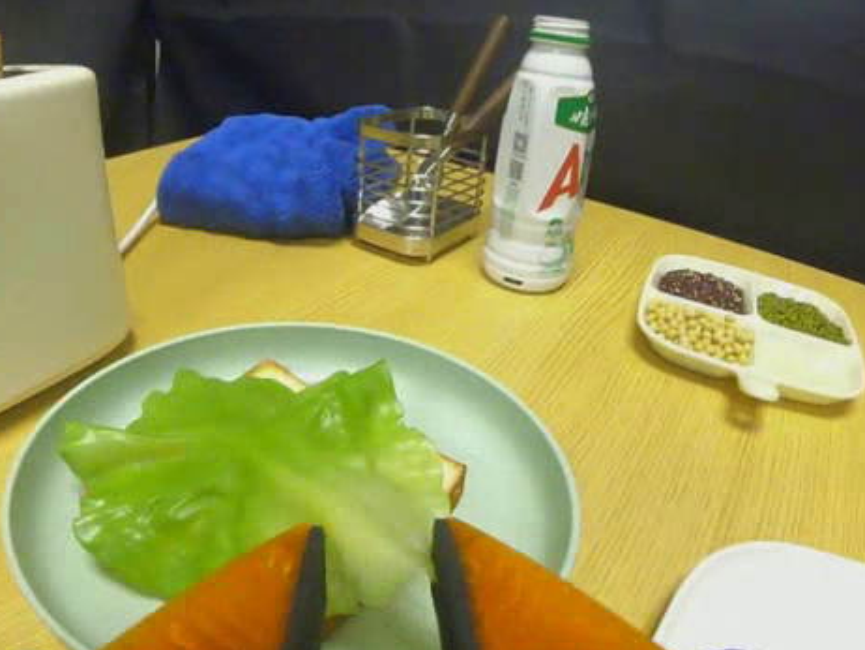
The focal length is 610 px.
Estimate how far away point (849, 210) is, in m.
0.461
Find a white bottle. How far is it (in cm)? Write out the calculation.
Position in the image: (540, 156)
Endpoints: (497, 148), (588, 162)
Span in the image = √((588 - 497)² + (162 - 148)²) = 92 px
Real span ≈ 5.9 cm
Depth = focal length × real span / span in the image = 610 × 5.9 / 92 = 39.1 cm
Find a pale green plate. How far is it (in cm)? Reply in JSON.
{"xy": [506, 446], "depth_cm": 24.3}
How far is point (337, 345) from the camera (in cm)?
29.9
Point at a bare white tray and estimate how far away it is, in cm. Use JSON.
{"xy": [815, 643], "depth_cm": 14.3}
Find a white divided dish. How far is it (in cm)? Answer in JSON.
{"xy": [757, 332], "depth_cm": 34.1}
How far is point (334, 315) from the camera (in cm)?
38.1
